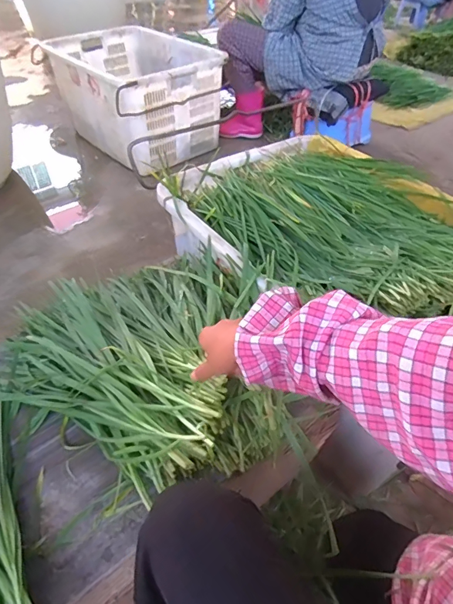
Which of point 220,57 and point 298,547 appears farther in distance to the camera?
point 220,57

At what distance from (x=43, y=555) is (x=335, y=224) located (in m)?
0.687

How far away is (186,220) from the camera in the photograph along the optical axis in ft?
2.499

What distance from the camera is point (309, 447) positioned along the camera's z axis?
2.019 ft

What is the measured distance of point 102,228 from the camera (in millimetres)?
1398

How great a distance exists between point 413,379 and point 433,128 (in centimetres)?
196.5

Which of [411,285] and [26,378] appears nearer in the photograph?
[26,378]

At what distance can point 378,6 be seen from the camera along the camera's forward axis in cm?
144.7

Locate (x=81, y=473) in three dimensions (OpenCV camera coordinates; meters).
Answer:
(-0.178, 0.211, 0.515)

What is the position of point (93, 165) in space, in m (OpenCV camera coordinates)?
(-0.587, -0.603, 1.844)

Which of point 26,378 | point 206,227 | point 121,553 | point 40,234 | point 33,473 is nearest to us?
point 121,553

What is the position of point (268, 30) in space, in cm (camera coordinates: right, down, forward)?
(15.4, -99.9, 154.0)

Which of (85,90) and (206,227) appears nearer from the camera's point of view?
(206,227)

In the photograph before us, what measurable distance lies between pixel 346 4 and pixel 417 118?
30.81 inches

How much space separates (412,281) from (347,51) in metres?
1.201

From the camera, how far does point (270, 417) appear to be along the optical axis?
0.458 meters

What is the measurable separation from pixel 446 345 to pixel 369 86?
1.665 metres

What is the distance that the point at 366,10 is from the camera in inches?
57.88

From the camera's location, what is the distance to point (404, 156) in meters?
1.731

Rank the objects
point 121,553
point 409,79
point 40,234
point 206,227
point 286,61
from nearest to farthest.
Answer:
point 121,553
point 206,227
point 40,234
point 286,61
point 409,79

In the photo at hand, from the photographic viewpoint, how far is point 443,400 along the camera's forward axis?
0.784 feet

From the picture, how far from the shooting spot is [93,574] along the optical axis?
43.5 centimetres

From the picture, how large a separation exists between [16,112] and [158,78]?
1184 millimetres
